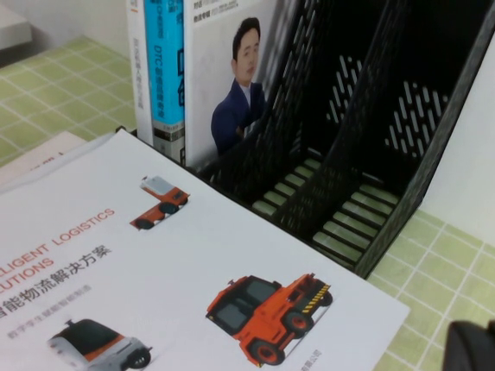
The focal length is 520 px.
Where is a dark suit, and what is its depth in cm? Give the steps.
Location: (233, 114)
Opposite edges: (216, 145), (258, 82)
Apparent size = √((258 − 216)² + (145 − 82)²) = 76 px
Real size ≈ 7.5 cm
Depth = focal length × real size ÷ apparent size = 520 × 7.5 ÷ 76 = 51.3 cm
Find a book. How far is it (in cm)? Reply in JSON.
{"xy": [154, 298], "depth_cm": 35.0}
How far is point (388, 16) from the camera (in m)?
0.47
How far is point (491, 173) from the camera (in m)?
0.57
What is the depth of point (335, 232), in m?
0.57
